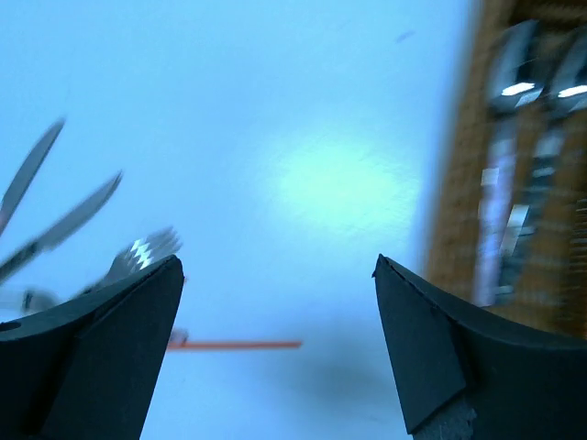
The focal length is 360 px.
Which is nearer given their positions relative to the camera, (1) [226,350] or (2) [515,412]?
(2) [515,412]

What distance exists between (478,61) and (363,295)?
0.21m

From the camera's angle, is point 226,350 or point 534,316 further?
point 226,350

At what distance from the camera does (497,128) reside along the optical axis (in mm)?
277

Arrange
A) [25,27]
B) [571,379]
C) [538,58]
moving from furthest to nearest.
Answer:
[25,27] > [538,58] > [571,379]

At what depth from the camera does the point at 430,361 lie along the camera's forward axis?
93mm

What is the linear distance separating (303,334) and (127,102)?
0.926 ft

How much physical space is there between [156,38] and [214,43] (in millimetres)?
64

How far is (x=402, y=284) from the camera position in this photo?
0.382ft

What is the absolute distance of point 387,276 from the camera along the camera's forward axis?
135 mm

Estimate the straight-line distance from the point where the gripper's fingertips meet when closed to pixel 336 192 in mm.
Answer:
171

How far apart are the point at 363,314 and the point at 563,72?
9.22 inches

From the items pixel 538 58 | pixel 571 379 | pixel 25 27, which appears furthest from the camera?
pixel 25 27

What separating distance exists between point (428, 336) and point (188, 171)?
289 mm

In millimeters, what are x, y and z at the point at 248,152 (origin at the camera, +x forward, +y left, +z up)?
(327, 42, 66)

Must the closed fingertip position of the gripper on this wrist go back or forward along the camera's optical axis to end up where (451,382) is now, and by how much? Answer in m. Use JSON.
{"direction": "back", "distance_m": 0.069}

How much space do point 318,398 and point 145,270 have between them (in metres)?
0.23

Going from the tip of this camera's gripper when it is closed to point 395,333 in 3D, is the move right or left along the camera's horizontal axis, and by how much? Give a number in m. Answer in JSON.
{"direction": "right", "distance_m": 0.041}

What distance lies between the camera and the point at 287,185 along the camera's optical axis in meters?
0.32

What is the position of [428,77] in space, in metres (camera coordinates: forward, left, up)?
(0.301, -0.114, 0.125)

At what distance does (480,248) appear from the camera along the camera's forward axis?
0.898 ft

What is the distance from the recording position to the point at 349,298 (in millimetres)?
299

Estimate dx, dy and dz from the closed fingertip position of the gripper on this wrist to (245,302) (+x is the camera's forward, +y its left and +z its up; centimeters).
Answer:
(16.7, 3.6, -5.2)

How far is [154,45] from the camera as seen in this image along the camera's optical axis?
1.169 feet

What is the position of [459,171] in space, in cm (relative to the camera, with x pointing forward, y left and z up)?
(28.6, -13.3, 4.3)

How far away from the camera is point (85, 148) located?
1.192 feet

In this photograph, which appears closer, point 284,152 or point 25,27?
point 284,152
